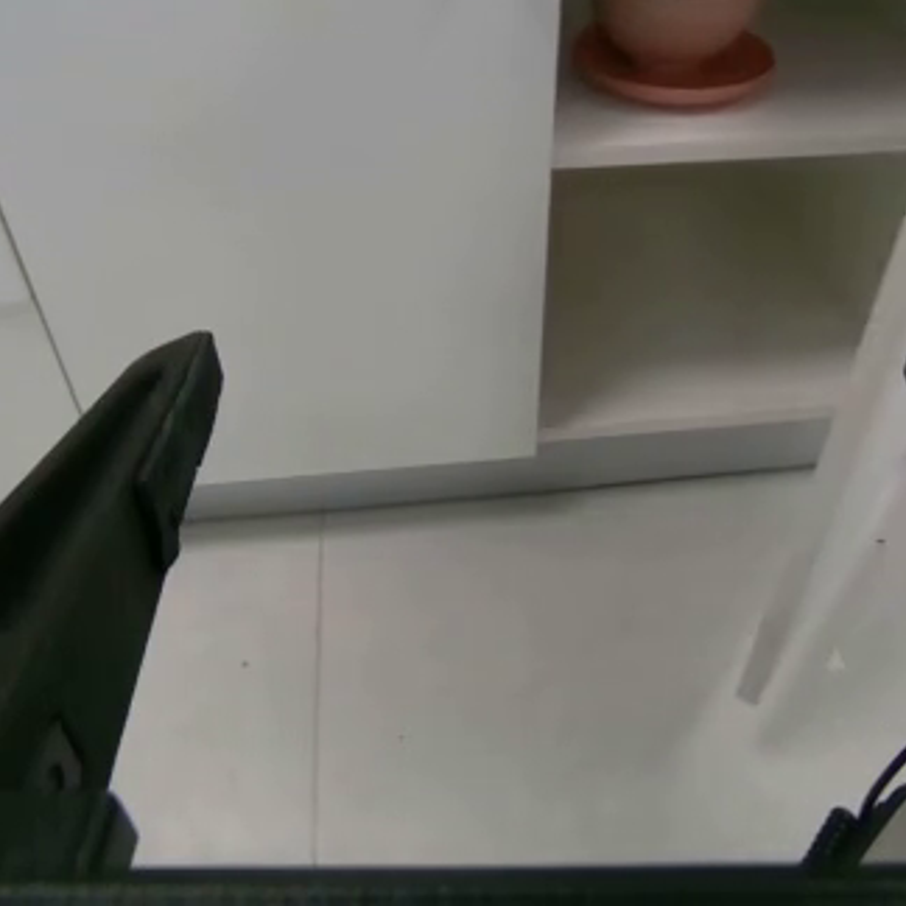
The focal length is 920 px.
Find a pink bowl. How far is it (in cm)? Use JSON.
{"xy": [692, 6], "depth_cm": 72.1}
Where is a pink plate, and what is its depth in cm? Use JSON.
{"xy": [736, 71], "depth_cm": 75.7}
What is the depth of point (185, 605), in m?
0.861
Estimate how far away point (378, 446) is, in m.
0.820
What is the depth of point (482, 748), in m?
0.773
